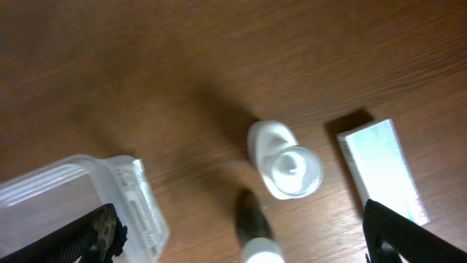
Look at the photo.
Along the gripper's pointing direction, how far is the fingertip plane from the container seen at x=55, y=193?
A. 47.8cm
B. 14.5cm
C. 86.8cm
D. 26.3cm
B
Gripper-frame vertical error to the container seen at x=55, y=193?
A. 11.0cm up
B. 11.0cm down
B
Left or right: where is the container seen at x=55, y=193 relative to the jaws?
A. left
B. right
A
